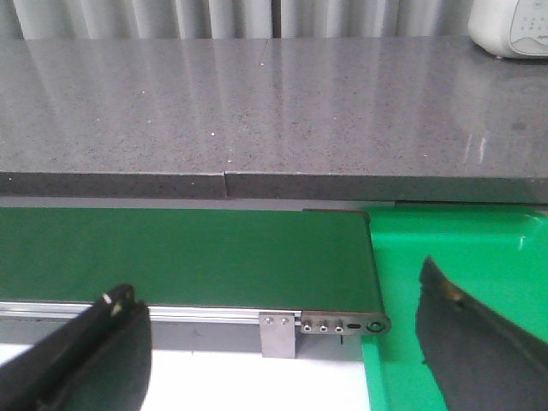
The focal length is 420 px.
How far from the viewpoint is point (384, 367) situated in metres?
0.414

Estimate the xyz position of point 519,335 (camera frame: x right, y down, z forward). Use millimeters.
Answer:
(48, 27, 82)

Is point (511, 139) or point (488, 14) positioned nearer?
point (511, 139)

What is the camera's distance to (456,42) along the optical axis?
973 millimetres

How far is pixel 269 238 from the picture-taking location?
472mm

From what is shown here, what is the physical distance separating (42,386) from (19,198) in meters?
0.600

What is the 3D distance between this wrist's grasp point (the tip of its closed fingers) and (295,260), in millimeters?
329

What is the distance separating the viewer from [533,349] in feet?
0.251

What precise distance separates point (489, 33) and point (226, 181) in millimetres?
638

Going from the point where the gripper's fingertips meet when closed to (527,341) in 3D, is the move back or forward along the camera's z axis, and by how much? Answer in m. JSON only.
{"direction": "back", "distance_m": 0.037}

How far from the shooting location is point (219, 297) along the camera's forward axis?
0.405 m

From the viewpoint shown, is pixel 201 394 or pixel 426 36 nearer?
pixel 201 394

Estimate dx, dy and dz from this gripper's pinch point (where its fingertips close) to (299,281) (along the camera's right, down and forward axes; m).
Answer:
(0.025, 0.053, 0.303)

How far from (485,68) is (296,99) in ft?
1.281

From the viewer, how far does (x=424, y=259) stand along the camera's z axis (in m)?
0.535

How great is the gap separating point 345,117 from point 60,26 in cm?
82.3

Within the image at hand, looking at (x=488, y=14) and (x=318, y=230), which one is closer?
(x=318, y=230)

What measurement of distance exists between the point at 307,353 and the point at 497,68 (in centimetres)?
69.3

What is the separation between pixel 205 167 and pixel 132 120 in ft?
0.662

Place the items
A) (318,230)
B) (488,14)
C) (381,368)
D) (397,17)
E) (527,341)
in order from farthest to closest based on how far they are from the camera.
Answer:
1. (397,17)
2. (488,14)
3. (318,230)
4. (381,368)
5. (527,341)

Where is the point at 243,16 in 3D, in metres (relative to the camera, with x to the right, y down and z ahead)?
(-0.066, -0.431, 1.021)

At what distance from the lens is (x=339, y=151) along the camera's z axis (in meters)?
0.579

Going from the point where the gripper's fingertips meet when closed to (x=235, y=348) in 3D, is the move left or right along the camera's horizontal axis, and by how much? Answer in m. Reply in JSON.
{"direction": "left", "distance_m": 0.040}

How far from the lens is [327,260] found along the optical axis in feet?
1.449

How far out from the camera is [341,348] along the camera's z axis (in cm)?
43.5

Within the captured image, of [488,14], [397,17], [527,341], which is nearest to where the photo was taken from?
[527,341]

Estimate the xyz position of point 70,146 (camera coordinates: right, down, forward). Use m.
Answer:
(-0.289, -0.070, 0.612)
